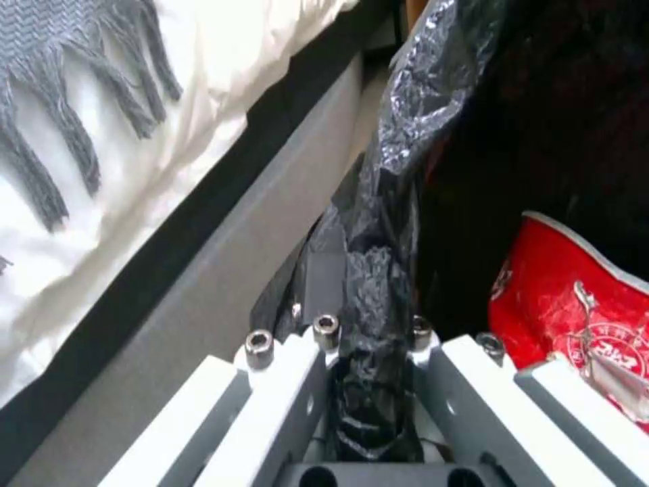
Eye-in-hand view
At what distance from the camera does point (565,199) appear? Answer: From the lens, point (565,199) is about 18.9 cm away.
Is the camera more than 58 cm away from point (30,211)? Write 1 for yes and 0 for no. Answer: 0
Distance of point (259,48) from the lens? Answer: The estimated depth of point (259,48) from the camera is 51.1 cm.
